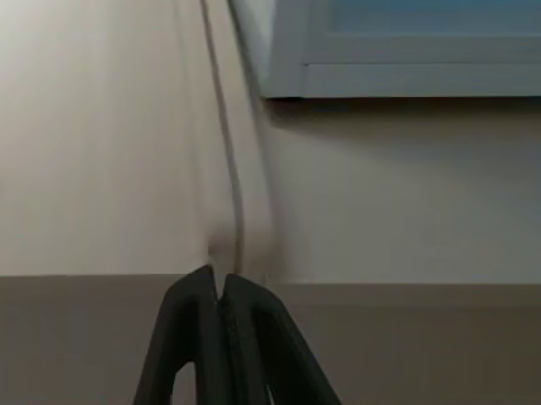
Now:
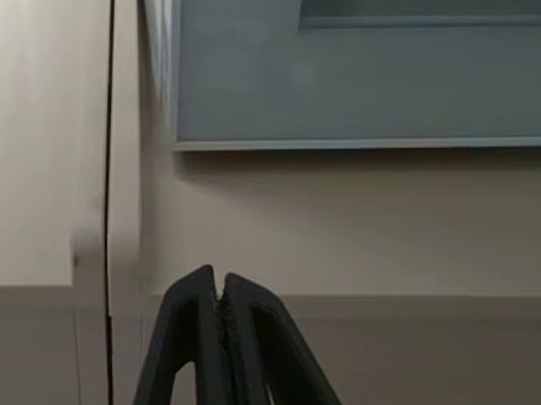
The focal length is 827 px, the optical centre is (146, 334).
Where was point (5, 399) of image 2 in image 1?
[122, 387]
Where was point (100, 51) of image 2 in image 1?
[201, 44]
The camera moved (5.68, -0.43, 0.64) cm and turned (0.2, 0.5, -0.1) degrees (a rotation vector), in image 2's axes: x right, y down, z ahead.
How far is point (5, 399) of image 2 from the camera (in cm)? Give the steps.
Same point in image 1: (122, 387)
Lens distortion: small
With the camera's turn undone = (122, 387) rotated by (-0.2, -0.5, 0.1) degrees = (115, 390)
Shift in x = 115 − 5 = 110 px
Pixels from centre = 115 − 146 = -31 px
Depth = (focal length × move right − pixels from centre × move ahead) ÷ shift = (827 × 5.68 − (-31) × 0.64) ÷ 110 = (4697.36 − (-19.84)) ÷ 110 = 4717.2 ÷ 110 = 42.9 cm
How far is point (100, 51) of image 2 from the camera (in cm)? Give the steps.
Same point in image 1: (201, 44)
Lens distortion: small
With the camera's turn undone = (201, 44) rotated by (-0.2, -0.5, 0.1) degrees = (194, 47)
Shift in x = 194 − 100 = 94 px
Pixels from centre = 194 − 146 = 48 px
Depth = (focal length × move right − pixels from centre × move ahead) ÷ shift = (827 × 5.68 − 48 × 0.64) ÷ 94 = (4697.36 − 30.72) ÷ 94 = 4666.64 ÷ 94 = 49.6 cm
